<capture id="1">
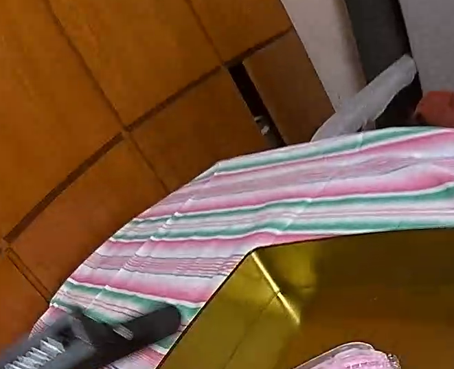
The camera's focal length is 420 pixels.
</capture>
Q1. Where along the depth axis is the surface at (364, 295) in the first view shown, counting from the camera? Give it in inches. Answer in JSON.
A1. {"result_in": 12}

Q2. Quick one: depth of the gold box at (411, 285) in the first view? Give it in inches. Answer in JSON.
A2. {"result_in": 11}

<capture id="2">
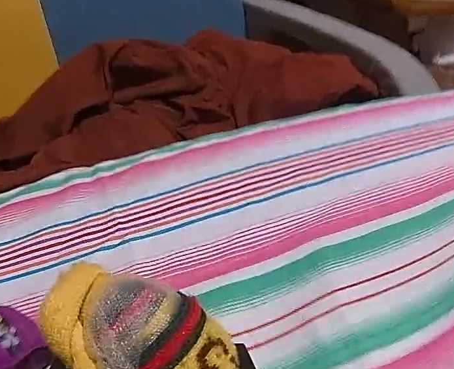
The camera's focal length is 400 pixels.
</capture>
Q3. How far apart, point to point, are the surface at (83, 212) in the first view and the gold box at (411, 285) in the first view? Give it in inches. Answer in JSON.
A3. {"result_in": 31}

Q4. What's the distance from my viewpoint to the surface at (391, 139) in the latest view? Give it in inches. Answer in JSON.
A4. {"result_in": 10}

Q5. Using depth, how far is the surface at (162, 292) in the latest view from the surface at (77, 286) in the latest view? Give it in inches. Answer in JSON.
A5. {"result_in": 1}

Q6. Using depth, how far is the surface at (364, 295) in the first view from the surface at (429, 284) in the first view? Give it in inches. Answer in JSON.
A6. {"result_in": 2}

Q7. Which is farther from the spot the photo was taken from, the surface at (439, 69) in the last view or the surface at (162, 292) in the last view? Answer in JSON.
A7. {"result": "surface at (439, 69) in the last view"}

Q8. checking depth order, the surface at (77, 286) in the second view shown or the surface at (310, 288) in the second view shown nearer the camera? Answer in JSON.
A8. {"result": "surface at (77, 286) in the second view shown"}

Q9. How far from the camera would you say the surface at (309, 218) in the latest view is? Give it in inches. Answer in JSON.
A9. {"result_in": 8}

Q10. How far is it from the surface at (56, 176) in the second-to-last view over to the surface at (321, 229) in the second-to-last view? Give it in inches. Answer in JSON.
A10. {"result_in": 26}

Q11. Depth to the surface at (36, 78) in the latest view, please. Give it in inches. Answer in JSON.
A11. {"result_in": 26}

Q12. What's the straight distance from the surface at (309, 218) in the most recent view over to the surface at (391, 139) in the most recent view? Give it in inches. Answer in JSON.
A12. {"result_in": 4}

